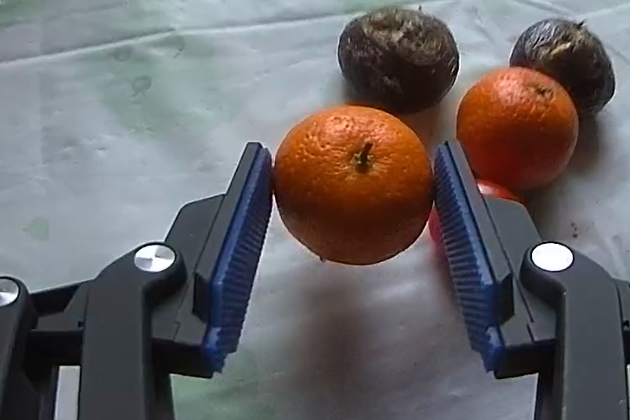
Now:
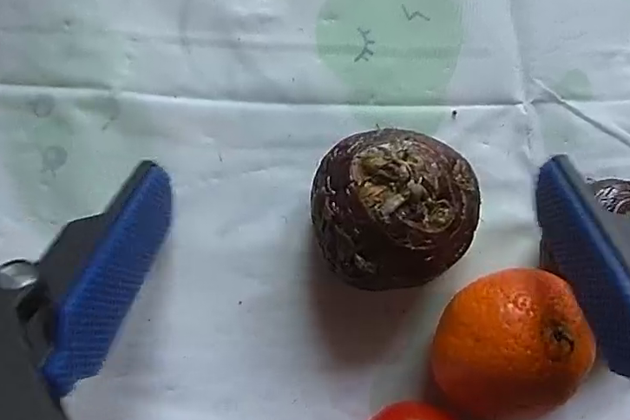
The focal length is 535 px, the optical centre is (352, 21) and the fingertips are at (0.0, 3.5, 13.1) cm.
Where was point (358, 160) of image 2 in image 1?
[366, 22]
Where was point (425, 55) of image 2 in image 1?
out of view
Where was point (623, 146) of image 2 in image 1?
[552, 13]
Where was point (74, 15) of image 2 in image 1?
out of view
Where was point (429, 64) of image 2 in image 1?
out of view
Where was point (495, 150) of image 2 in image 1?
[456, 26]
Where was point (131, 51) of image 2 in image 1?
[182, 6]
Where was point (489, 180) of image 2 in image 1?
[460, 43]
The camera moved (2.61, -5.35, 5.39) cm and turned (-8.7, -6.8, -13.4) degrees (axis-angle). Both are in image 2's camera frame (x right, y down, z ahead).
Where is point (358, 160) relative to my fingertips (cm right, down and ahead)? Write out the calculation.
Same point in image 1: (366, 22)
Lens distortion: small
Corrected for the turn = (366, 22) rotated by (8.7, 6.8, 13.4) degrees = (439, -49)
Disparity in y = -49 - 160 = -209 px
Pixels from centre = -49 - 21 = -70 px
Depth = (focal length * move down - pixels from centre * move ahead) / disparity = (535 * (-5.35) - (-70) * 5.39) / (-209) = (-2862.25 - (-377.3)) / (-209) = -2484.95 / (-209) = 11.9 cm
Right of the camera = (x - centre x) * depth / focal length = (358 - 352) * 11.9 / 535 = 0.1 cm
Down from the camera = (y - centre y) * depth / focal length = (160 - 21) * 11.9 / 535 = 3.1 cm
Offset = (right, down, depth) - fingertips = (0.1, 3.1, 11.9) - (0.0, 3.5, 13.1) = (0.1, -0.4, -1.2) cm
Between the fingers? yes
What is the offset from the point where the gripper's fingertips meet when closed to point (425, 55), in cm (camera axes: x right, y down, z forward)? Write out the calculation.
Same point in image 1: out of view, so can't triangulate
Depth: about 15.5 cm
Right of the camera = (x - centre x) * depth / focal length = (425 - 352) * 15.5 / 535 = 2.1 cm
Down from the camera = (y - centre y) * depth / focal length = (55 - 21) * 15.5 / 535 = 1.0 cm
Offset = (right, down, depth) - fingertips = (2.1, 1.0, 15.5) - (0.0, 3.5, 13.1) = (2.1, -2.5, 2.4) cm
Between the fingers? no
